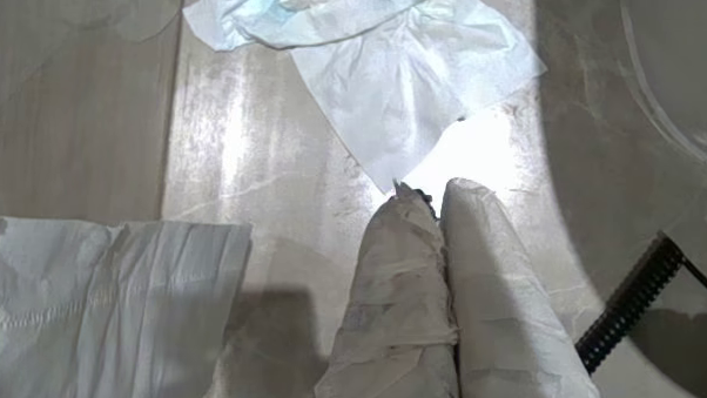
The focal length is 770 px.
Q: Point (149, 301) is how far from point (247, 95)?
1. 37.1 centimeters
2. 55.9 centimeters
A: 1. 37.1 centimeters
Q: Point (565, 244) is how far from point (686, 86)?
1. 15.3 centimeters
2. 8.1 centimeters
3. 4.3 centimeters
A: 1. 15.3 centimeters
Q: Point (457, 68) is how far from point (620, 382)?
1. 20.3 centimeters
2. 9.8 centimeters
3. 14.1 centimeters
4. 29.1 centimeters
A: 4. 29.1 centimeters
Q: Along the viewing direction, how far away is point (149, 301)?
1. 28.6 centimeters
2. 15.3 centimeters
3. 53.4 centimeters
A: 1. 28.6 centimeters
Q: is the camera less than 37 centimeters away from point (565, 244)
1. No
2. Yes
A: 1. No
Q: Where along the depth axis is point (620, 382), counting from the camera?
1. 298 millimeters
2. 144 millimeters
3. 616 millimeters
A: 3. 616 millimeters
